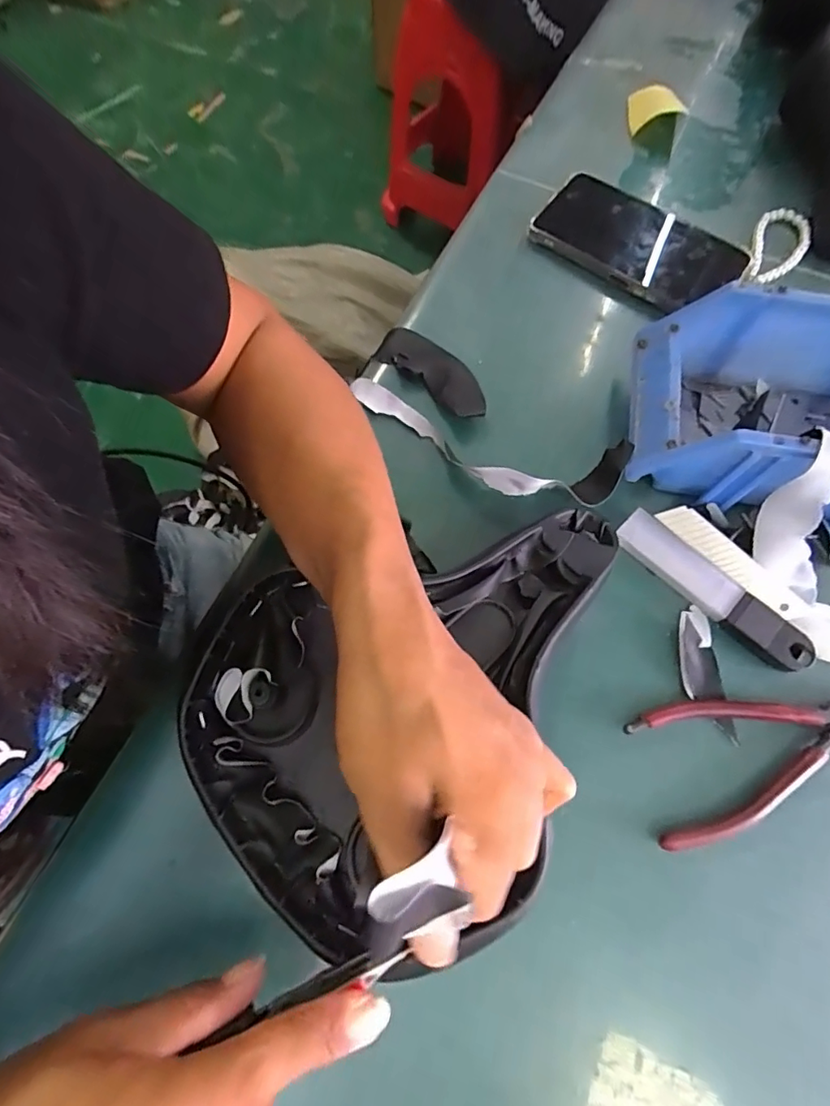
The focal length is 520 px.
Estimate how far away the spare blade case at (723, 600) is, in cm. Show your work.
Endpoints: (637, 509), (829, 663)
Physical span ~ 15.1 cm
Span in the image = sqrt((829 - 637)**2 + (663 - 509)**2) = 246 px
Distance from the camera = focal length * physical span / span in the image = 520 * 15.1 / 246 = 31.9 cm
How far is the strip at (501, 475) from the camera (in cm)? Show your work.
Endpoints: (351, 392), (628, 460)
Physical span ~ 18.9 cm
Span in the image = sqrt((628 - 351)**2 + (460 - 392)**2) = 285 px
Distance from the camera = focal length * physical span / span in the image = 520 * 18.9 / 285 = 34.5 cm
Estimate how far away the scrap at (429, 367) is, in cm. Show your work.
Endpoints: (384, 338), (486, 409)
Physical span ~ 9.0 cm
Span in the image = sqrt((486 - 384)**2 + (409 - 338)**2) = 124 px
Distance from the camera = focal length * physical span / span in the image = 520 * 9.0 / 124 = 37.7 cm
